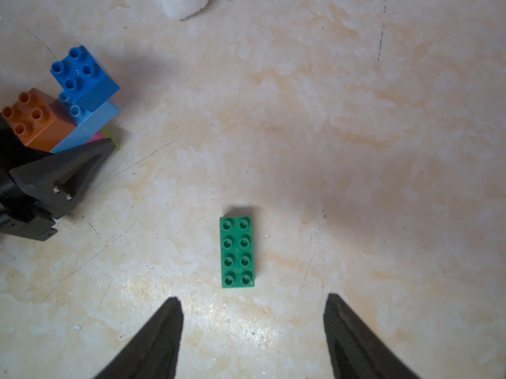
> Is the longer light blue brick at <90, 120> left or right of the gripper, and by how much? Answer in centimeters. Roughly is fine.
14 cm left
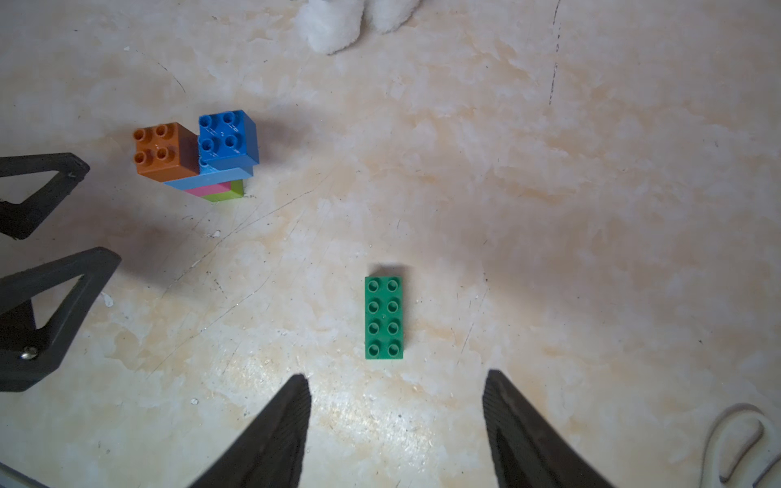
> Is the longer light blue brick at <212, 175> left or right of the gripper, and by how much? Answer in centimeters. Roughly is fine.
14 cm left
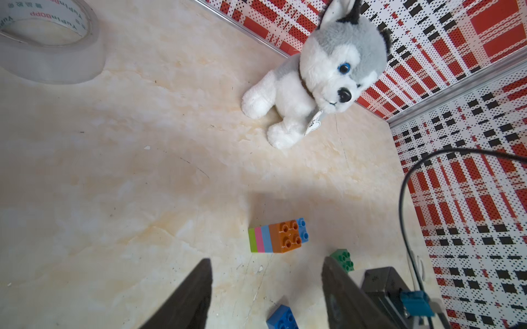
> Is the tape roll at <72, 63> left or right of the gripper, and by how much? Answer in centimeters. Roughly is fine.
21 cm left
